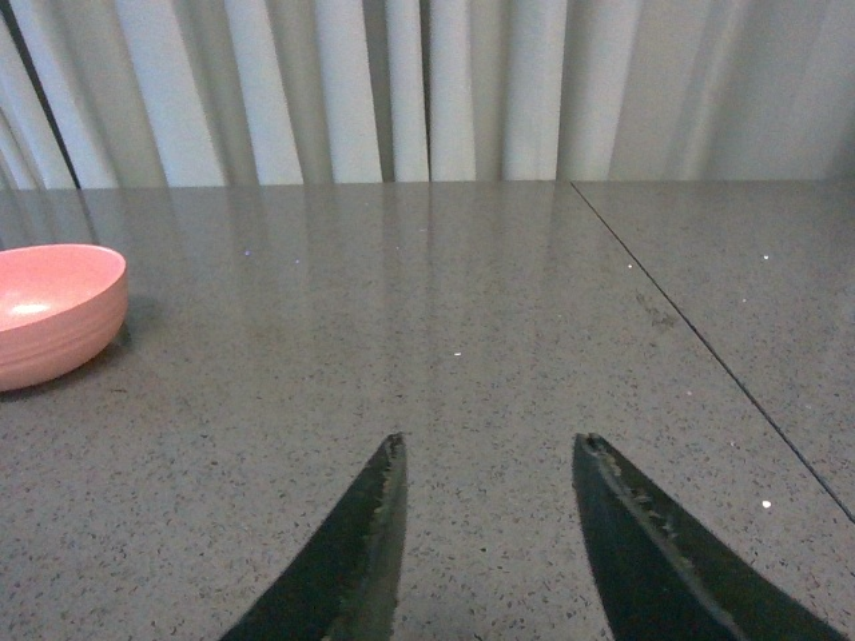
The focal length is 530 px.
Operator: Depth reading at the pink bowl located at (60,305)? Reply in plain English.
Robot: I'd estimate 38.1 cm.
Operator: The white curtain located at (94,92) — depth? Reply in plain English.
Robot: About 68.2 cm.
